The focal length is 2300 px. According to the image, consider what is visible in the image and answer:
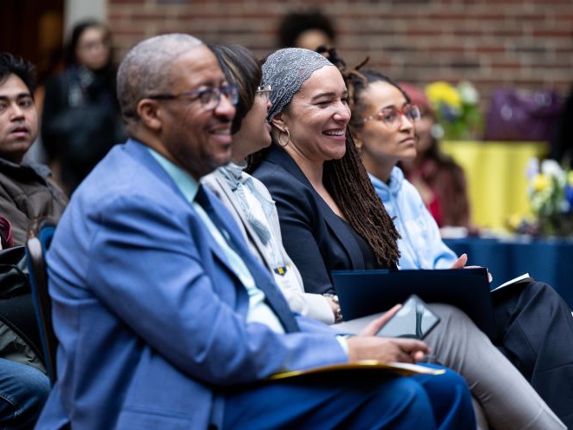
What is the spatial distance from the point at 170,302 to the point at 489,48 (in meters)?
12.2

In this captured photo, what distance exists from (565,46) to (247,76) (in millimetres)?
10587

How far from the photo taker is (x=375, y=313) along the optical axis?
6.47 m

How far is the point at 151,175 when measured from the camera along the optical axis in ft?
18.1

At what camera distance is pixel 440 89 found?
15360 mm

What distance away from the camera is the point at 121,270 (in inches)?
206

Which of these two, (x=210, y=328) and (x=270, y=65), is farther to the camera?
(x=270, y=65)

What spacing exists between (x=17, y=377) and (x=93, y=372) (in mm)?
1506

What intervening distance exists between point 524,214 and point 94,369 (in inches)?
410

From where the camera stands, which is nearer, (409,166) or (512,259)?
(512,259)

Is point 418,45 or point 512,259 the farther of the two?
point 418,45

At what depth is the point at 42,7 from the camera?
766 inches

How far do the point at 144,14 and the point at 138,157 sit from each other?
11.6 metres

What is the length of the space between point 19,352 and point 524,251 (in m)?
5.24

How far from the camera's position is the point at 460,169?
1463cm

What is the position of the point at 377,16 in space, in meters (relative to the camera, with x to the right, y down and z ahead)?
(0.67, -1.47, 17.08)

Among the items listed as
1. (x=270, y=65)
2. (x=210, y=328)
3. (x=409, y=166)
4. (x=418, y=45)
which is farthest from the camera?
(x=418, y=45)

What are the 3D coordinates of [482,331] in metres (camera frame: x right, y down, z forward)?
(0.57, 0.34, 6.74)

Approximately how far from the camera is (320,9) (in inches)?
637

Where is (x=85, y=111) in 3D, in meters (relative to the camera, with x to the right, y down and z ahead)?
(-1.29, -0.67, 14.80)

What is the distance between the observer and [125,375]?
5355mm

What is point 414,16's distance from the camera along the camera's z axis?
17.1 meters

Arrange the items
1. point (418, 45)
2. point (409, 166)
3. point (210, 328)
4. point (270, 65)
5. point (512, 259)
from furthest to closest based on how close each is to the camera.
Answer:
point (418, 45)
point (409, 166)
point (512, 259)
point (270, 65)
point (210, 328)
